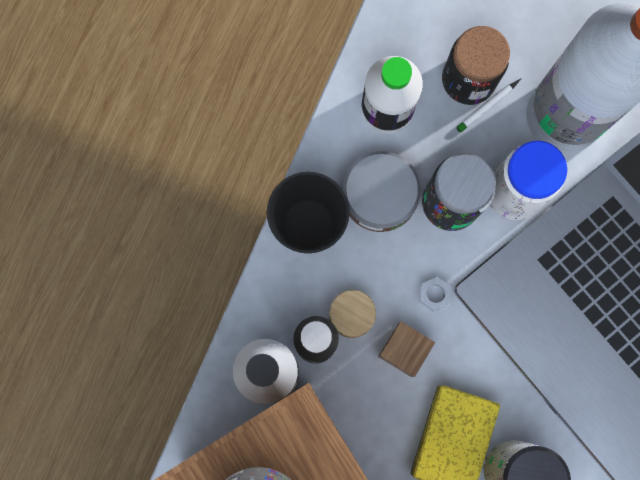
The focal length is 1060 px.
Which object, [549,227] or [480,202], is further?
[549,227]

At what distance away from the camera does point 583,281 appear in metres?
1.148

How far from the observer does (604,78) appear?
3.093ft

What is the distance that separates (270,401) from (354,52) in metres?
0.420

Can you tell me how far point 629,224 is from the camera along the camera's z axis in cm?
115.8

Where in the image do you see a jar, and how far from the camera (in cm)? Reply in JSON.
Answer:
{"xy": [459, 191], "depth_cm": 105.4}

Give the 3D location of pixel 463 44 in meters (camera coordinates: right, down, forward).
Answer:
(0.149, -0.203, 1.095)

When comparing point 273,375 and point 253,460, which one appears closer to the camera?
point 253,460

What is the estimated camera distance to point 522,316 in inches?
45.02

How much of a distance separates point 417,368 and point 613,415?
0.220 metres

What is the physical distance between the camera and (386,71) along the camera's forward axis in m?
1.050

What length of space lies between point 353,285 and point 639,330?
0.313 metres

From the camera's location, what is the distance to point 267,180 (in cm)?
189.5

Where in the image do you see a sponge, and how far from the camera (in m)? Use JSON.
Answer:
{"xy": [455, 436], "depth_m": 1.100}

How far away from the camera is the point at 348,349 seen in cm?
114.9

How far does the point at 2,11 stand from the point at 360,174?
107.0cm

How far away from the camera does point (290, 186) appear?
110.8 centimetres

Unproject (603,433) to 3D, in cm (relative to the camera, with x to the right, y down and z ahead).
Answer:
(30.3, 20.7, 112.7)

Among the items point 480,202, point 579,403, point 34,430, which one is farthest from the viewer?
point 34,430
